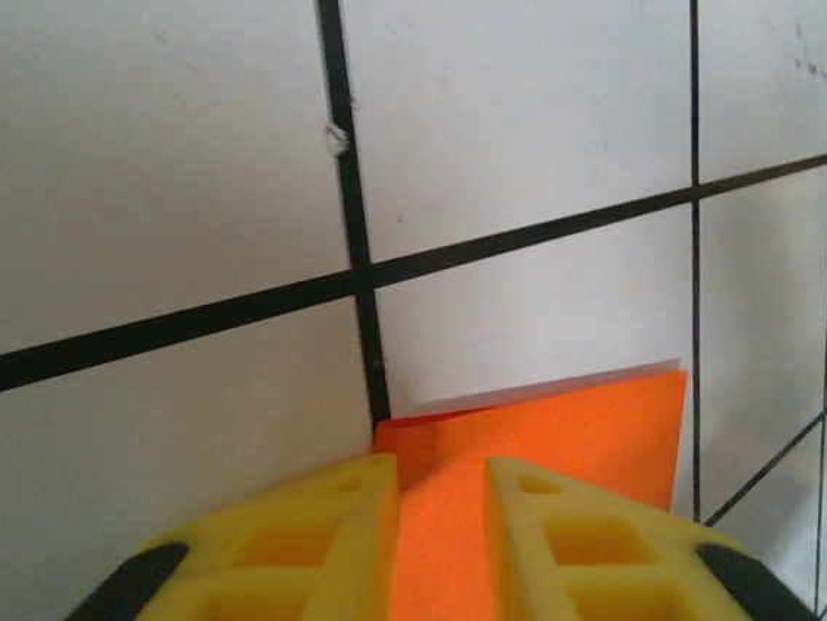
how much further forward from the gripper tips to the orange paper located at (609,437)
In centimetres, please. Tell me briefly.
3.4 centimetres.
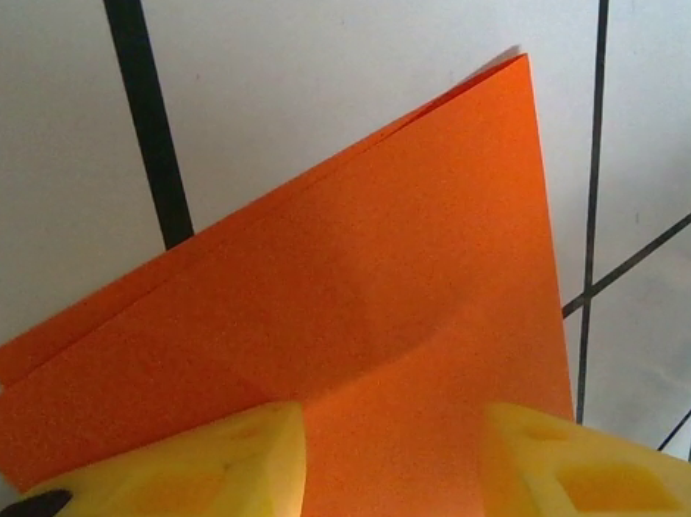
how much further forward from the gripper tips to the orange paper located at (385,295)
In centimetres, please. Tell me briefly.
1.4 centimetres.
